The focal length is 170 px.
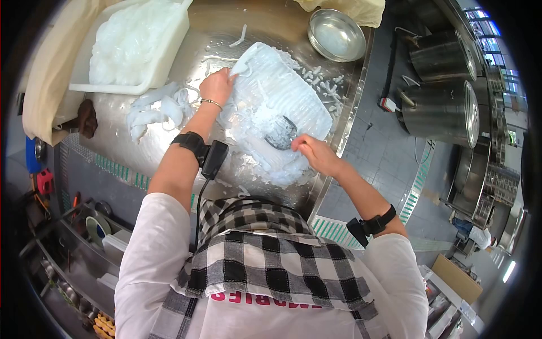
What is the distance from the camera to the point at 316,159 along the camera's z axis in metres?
0.351

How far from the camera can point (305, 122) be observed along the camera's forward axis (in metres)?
0.435

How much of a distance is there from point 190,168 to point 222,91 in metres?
0.193

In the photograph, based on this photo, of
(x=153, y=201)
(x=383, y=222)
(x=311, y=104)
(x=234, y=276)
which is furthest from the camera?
(x=311, y=104)

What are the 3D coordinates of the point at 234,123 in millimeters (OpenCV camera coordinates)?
(-90, -114, 414)

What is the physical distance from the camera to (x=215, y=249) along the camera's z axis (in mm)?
188

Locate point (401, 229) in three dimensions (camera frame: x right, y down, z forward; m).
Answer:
(0.258, 0.117, 0.259)

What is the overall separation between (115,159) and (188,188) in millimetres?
377

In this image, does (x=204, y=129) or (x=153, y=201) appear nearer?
(x=153, y=201)

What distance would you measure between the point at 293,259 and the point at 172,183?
20.2 centimetres

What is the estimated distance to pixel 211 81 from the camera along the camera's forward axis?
33.2 cm

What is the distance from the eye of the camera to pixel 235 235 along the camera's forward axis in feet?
0.707

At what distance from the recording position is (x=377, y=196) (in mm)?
308

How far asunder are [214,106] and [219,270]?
0.306m

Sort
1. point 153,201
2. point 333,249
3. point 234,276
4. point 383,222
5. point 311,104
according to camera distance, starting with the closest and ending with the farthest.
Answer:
point 234,276 → point 153,201 → point 333,249 → point 383,222 → point 311,104

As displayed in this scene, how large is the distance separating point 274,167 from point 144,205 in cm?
32.3

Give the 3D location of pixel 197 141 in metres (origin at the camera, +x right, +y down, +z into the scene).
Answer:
(-0.129, -0.050, 0.284)

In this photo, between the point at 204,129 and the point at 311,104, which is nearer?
the point at 204,129

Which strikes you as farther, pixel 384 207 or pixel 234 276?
pixel 384 207

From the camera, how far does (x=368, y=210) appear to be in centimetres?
30.8

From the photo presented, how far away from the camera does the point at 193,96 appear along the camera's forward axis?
384 mm

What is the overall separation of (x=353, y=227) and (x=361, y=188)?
8.7cm

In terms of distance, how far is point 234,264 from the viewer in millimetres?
165
